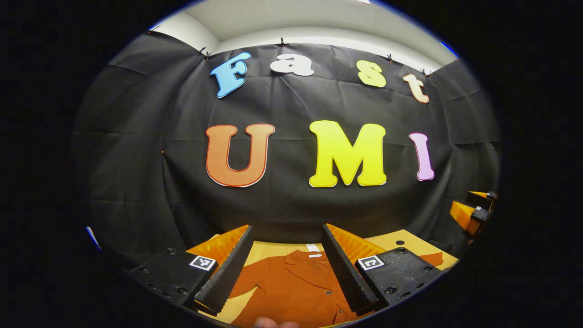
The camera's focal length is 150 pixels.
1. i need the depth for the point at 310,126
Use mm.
about 459 mm
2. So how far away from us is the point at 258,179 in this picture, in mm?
about 458 mm
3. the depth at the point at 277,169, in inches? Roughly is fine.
about 18 in
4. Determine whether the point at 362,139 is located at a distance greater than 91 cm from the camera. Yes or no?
no
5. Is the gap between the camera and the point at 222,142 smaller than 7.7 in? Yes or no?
no
